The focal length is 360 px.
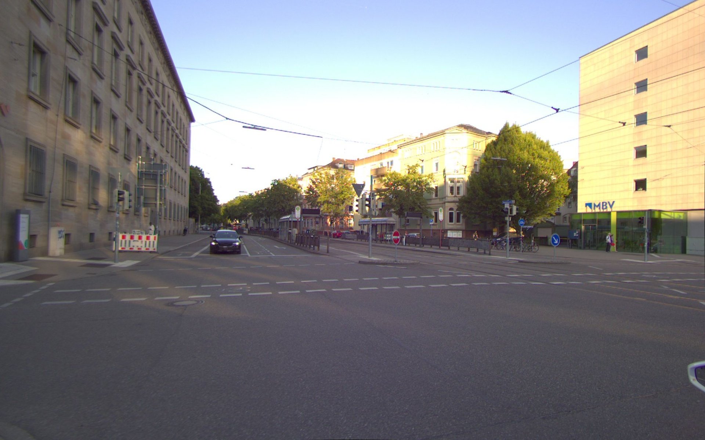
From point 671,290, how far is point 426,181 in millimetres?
48963

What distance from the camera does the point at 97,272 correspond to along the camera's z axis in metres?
12.0

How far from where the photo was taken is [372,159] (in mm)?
70649

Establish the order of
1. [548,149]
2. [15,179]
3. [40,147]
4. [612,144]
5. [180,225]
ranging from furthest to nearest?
[180,225] > [548,149] > [612,144] > [40,147] > [15,179]

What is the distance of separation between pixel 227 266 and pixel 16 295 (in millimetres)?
6874

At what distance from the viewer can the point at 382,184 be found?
217 feet

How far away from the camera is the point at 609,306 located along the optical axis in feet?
23.5

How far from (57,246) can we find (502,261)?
21.3m

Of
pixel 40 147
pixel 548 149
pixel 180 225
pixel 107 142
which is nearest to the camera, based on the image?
pixel 40 147

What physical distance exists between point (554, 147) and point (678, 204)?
15.1 m

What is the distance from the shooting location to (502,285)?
379 inches

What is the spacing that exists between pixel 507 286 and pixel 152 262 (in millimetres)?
13971

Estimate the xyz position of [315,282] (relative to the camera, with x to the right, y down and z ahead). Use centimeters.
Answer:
(-109, 158, 995)

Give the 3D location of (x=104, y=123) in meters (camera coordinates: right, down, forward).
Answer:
(-16.34, -6.22, 23.50)

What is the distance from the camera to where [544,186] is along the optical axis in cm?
4396

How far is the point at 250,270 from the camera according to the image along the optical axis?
13012 millimetres

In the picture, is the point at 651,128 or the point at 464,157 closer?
the point at 651,128

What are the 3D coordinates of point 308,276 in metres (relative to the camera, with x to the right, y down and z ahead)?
(-1.45, 1.60, 11.25)

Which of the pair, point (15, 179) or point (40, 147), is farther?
point (40, 147)

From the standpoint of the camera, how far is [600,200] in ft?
136

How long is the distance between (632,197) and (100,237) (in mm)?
48085

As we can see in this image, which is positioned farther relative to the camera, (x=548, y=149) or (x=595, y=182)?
(x=548, y=149)

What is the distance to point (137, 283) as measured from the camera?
966cm
